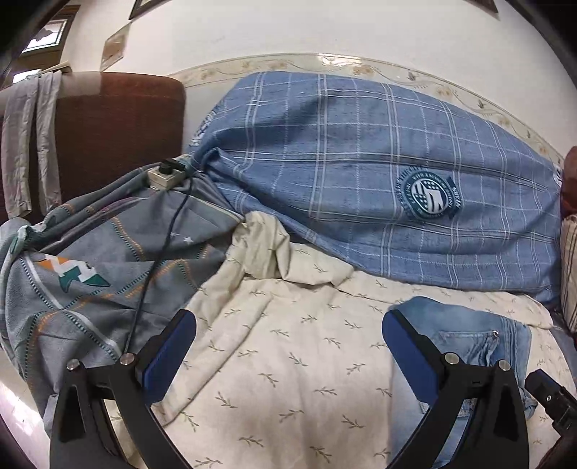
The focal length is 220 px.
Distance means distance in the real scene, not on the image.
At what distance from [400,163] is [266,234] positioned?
1.042 ft

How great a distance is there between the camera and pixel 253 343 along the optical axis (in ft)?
0.89

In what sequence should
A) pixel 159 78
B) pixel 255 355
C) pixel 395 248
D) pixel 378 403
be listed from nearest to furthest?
pixel 378 403, pixel 255 355, pixel 395 248, pixel 159 78

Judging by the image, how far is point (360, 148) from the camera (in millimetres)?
415

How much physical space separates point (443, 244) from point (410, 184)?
0.14 metres

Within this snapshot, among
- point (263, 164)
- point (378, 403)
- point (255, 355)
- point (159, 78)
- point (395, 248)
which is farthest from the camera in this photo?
point (159, 78)

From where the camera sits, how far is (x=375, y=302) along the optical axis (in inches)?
13.67

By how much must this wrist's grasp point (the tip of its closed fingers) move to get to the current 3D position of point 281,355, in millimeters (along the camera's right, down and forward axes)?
(-8, 99, 120)

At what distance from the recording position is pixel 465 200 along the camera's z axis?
36.1 cm

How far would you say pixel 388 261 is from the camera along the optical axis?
40.0 cm

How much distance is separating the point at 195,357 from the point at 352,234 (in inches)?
13.72

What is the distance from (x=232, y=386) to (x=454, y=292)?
42.6 centimetres

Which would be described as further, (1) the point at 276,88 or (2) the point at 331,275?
(1) the point at 276,88

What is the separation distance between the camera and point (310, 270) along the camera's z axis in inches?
14.78

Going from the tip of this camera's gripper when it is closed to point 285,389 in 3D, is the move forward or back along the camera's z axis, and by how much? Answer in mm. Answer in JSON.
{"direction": "forward", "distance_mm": 74}

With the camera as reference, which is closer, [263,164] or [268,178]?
[268,178]

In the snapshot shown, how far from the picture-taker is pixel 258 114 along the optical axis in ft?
1.36

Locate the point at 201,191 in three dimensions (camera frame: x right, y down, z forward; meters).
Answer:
(-0.182, -0.119, 0.433)

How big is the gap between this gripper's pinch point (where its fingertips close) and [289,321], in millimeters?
187

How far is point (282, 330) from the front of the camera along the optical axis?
288 mm

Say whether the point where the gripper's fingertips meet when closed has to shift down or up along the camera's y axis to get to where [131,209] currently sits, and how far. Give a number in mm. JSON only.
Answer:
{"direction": "up", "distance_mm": 98}

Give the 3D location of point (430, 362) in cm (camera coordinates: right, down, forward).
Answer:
(5.4, 4.4, 6.3)

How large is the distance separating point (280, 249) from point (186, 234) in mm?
161

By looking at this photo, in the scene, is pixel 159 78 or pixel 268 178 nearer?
pixel 268 178

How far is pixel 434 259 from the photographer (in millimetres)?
388

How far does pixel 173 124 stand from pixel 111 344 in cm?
86.1

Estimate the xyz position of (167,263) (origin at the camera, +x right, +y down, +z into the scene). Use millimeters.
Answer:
(-166, 21, 273)
